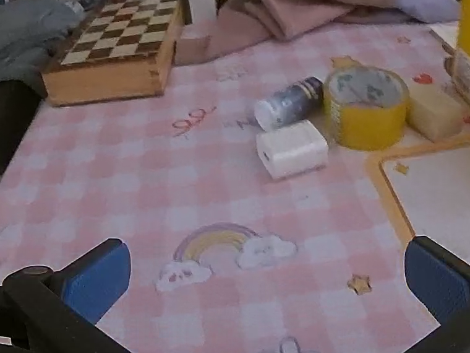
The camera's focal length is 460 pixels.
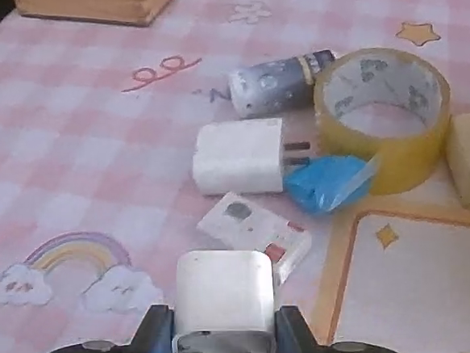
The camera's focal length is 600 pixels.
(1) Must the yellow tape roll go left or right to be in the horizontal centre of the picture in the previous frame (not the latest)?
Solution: left
